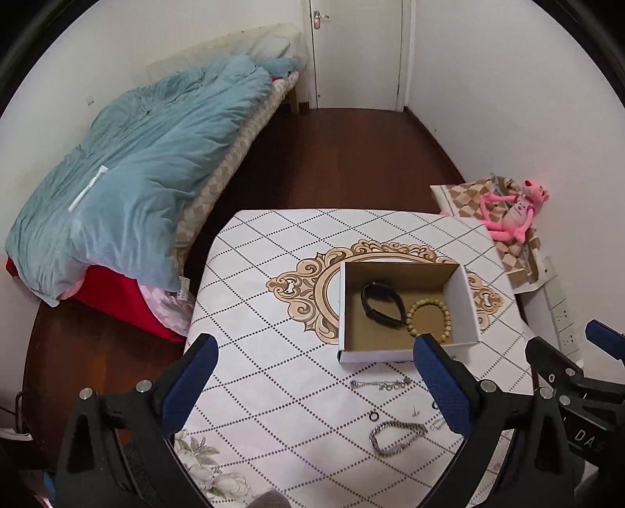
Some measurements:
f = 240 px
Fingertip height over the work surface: 196 millimeters.
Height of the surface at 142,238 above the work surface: 87 millimeters.
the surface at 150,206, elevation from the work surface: 109 millimeters.
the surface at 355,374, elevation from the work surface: 0 millimeters.
